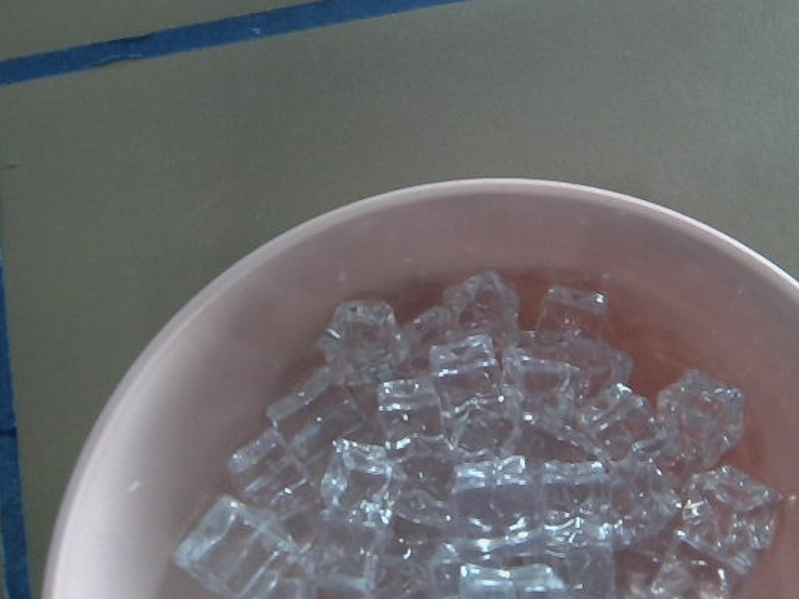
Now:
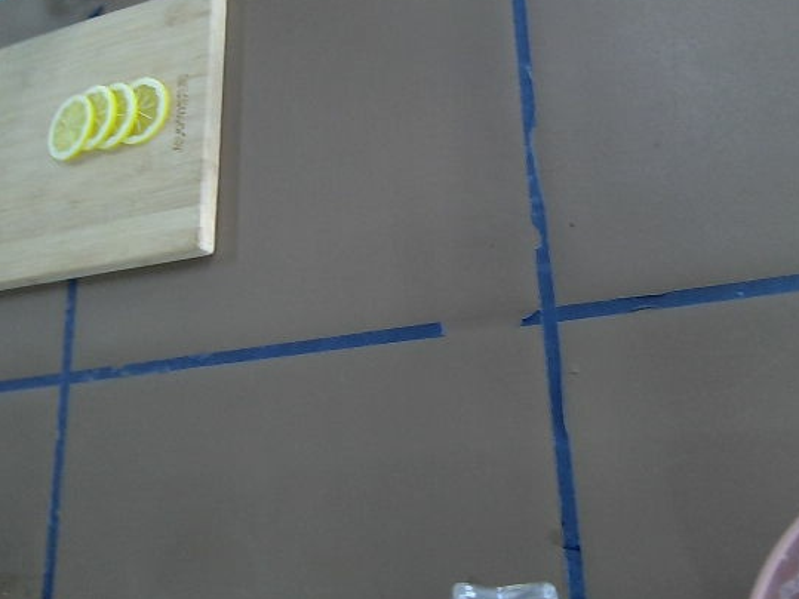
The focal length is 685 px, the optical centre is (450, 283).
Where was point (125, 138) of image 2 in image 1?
out of view
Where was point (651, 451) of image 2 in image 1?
[122, 277]
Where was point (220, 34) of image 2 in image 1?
out of view
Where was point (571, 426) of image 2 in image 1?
[6, 248]
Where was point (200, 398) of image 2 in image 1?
out of view
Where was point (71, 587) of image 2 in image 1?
out of view
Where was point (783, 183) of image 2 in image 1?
out of view
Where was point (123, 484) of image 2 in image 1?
out of view
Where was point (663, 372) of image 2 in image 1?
[143, 157]
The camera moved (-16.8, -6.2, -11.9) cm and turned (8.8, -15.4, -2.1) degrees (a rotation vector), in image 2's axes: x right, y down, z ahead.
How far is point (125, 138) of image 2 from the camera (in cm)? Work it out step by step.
Same point in image 1: out of view, so can't triangulate
Depth by eye ≈ 56.7 cm
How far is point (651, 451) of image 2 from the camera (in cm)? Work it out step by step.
Same point in image 1: (122, 277)
Lens distortion: small
Corrected for the turn = (122, 277) rotated by (-8.8, 15.4, 2.1) degrees = (324, 372)
Disparity in x = 324 − 651 = -327 px
Pixels from centre = 324 − 450 = -126 px
Depth = (focal length × move right − pixels from centre × move ahead) / disparity = (685 × (-16.8) − (-126) × (-11.9)) / (-327) = (-11508 − 1499.4) / (-327) = -13007.4 / (-327) = 39.8 cm
